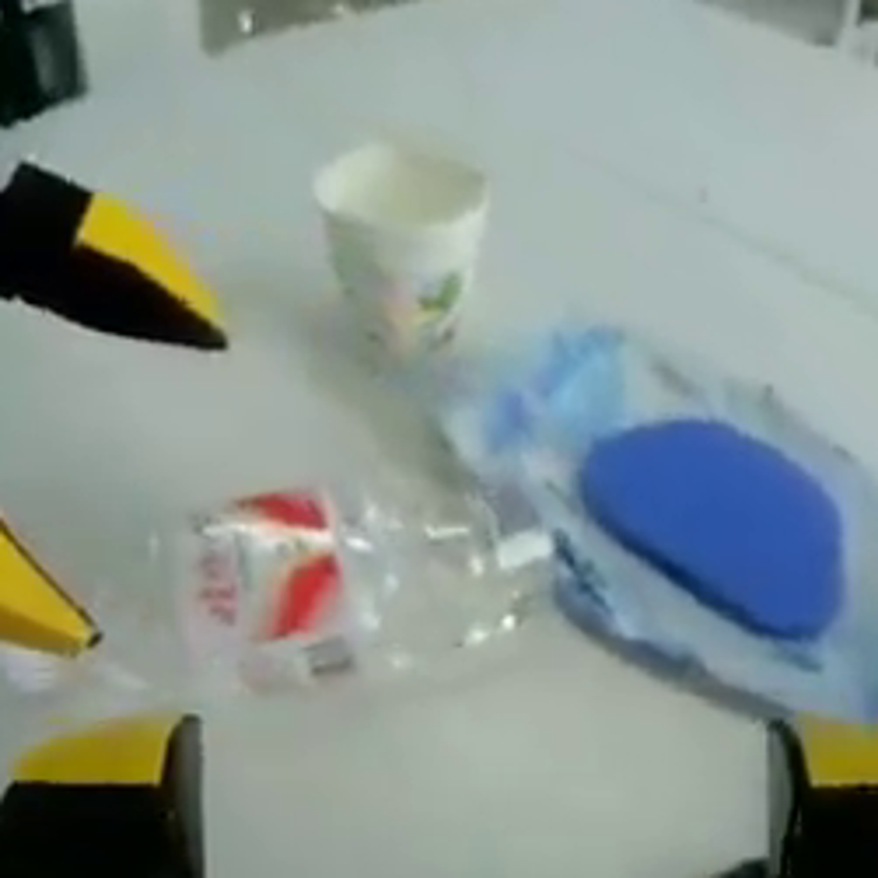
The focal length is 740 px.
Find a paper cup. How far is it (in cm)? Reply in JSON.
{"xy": [386, 285], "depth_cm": 29.2}
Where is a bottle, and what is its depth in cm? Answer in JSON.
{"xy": [302, 589], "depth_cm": 19.1}
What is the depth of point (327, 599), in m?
0.192
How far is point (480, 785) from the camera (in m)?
0.202
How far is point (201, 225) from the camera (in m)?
0.418
